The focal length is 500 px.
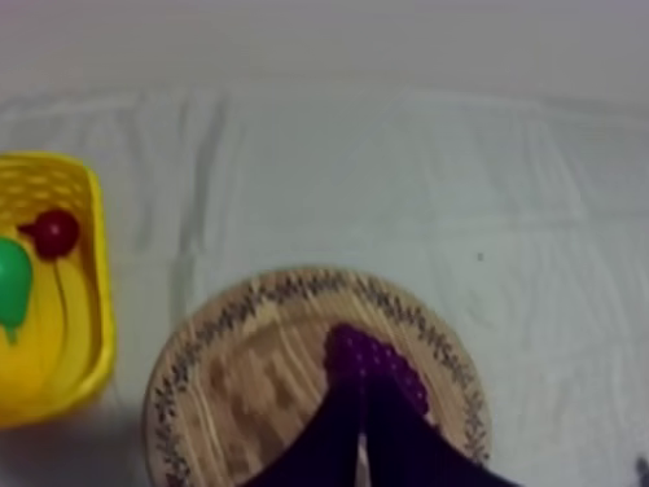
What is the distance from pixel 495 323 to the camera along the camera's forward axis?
53.2cm

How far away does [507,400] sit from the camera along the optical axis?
1.611ft

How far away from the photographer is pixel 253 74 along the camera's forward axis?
0.61 metres

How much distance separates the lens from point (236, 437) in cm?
43.7

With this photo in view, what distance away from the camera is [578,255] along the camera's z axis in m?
0.60

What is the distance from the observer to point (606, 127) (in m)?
0.75

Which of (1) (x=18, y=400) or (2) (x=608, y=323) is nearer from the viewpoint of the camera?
(1) (x=18, y=400)

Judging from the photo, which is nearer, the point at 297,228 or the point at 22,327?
the point at 22,327

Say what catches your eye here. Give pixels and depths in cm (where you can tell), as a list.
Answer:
- yellow basket [91, 324]
- cloth [540, 194]: 63.7 cm
- wooden board [242, 390]: 45.8 cm

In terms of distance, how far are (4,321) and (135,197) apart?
7.73 inches

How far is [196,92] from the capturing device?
60.9cm

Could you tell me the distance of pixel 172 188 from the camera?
537 mm

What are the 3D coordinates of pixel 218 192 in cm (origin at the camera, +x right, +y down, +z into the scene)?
(-11.8, -5.7, 54.9)

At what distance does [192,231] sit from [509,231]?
37.8cm

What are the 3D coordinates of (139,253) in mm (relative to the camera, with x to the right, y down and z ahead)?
(-192, 10, 494)

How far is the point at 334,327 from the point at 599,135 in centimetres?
57.2

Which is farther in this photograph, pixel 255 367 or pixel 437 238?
pixel 437 238

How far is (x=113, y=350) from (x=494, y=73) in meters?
0.63
